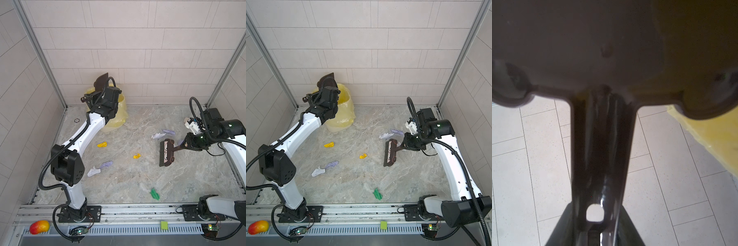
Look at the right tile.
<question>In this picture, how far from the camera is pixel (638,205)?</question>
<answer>Approximately 40.8 centimetres</answer>
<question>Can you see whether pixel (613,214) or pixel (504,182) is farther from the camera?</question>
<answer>Pixel (504,182)</answer>
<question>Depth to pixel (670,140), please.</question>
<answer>Approximately 46.7 centimetres</answer>
